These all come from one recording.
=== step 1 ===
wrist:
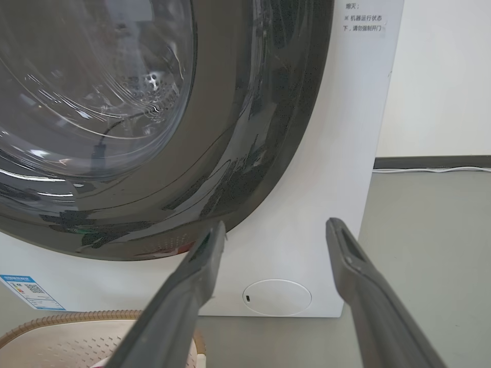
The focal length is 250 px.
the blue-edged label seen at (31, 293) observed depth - 49 centimeters
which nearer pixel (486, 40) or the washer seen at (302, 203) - The washer seen at (302, 203)
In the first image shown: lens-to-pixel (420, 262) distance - 48 centimeters
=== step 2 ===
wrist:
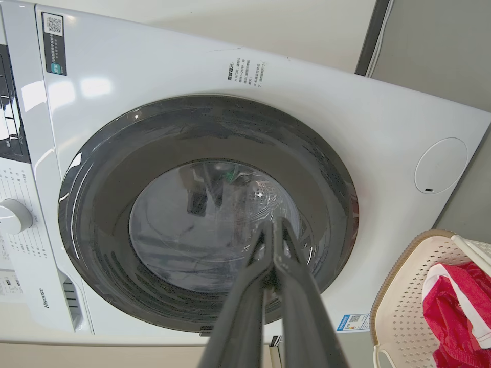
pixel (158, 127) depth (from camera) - 33 centimeters
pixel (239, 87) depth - 34 centimeters
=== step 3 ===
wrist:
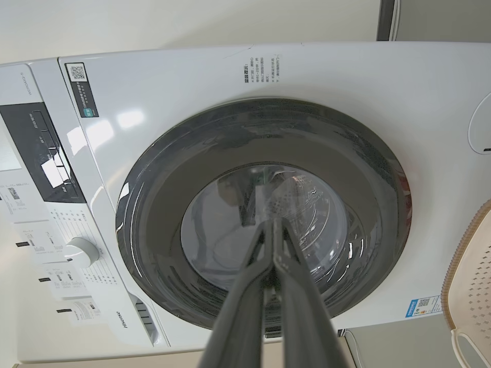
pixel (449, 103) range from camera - 33 centimeters
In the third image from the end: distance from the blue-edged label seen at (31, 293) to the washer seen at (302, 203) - 54 centimeters
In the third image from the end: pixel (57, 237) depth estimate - 31 centimeters
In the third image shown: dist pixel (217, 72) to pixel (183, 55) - 5 centimeters
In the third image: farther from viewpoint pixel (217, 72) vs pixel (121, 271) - Pixel (121, 271)
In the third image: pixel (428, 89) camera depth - 32 centimeters
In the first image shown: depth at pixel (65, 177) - 28 centimeters
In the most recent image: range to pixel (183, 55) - 32 centimeters
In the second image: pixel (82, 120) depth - 36 centimeters
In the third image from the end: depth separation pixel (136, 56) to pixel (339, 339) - 16 centimeters
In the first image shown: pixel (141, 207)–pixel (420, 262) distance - 53 centimeters
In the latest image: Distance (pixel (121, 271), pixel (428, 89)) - 59 centimeters
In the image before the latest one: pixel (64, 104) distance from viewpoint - 35 centimeters
